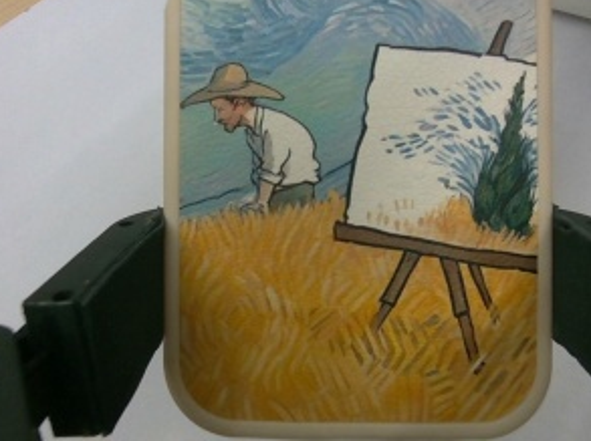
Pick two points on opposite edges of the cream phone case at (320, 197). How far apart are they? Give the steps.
Physical size ≈ 7.1 cm
Edges: (166, 197), (549, 197)
Apparent size = 549 - 166 = 383 px
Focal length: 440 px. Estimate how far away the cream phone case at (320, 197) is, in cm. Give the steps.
Distance = focal length * physical size / apparent size = 440 * 7.1 / 383 = 8.2 cm
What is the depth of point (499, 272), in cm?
8.0
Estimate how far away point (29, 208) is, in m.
0.230
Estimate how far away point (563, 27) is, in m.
0.261
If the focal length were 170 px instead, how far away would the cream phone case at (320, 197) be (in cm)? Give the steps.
Distance = focal length * physical size / apparent size = 170 * 7.1 / 383 = 3.2 cm
